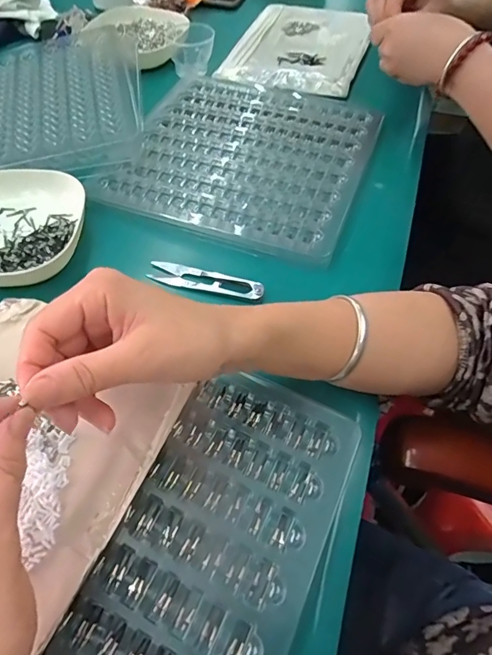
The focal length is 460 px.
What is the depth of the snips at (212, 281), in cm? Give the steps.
Edges: (147, 274), (263, 297)
Real size ~ 10.4 cm
Size in pixels = sqrt((263 - 147)**2 + (297 - 274)**2) = 118 px
Distance from the camera = focal length * real size / size in pixels = 460 * 10.4 / 118 = 40.5 cm
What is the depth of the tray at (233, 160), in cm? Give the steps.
Edges: (85, 182), (330, 258)
Real size ~ 28.4 cm
Size in pixels = sqrt((330 - 85)**2 + (258 - 182)**2) = 257 px
Distance from the camera = focal length * real size / size in pixels = 460 * 28.4 / 257 = 50.8 cm
